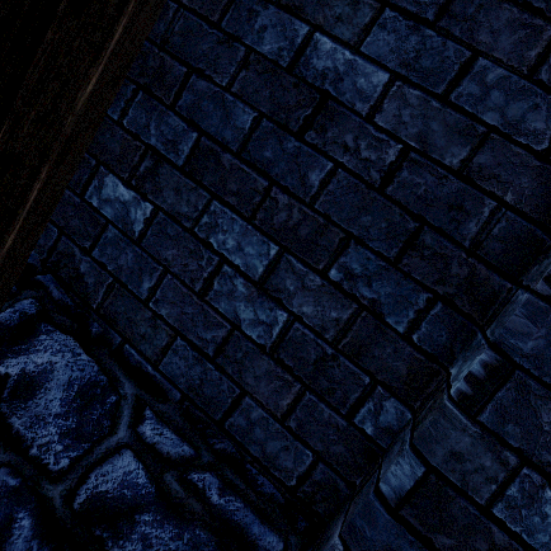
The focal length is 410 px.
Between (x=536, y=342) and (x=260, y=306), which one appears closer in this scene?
(x=536, y=342)

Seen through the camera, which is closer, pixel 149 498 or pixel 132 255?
pixel 149 498

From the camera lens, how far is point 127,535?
1.44m

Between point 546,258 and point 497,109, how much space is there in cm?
52

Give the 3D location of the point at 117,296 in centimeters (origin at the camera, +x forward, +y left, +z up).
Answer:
(188, 68, -8)

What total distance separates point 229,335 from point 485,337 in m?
0.96

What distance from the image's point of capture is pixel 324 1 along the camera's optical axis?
144 cm

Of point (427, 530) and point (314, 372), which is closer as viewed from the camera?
point (427, 530)

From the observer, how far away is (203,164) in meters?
1.68

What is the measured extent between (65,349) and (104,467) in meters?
0.51

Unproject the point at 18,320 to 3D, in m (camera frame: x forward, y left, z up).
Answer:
(1.81, 1.05, -0.18)

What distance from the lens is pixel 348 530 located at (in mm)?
1270

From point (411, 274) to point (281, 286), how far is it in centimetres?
50

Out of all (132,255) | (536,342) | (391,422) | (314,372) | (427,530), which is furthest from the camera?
(132,255)

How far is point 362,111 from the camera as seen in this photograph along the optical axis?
55.8 inches

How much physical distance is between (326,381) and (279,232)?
1.93ft

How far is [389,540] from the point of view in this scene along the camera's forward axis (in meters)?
1.19

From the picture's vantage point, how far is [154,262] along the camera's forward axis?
1.79 meters

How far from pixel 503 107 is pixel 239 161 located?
974 mm

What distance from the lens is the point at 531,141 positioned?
3.99 ft

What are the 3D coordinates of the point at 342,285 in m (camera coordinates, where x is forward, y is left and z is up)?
(1.49, -0.25, -0.03)

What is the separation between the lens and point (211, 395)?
1.73m

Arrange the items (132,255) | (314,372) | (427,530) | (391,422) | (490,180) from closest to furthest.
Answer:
(427,530), (490,180), (391,422), (314,372), (132,255)
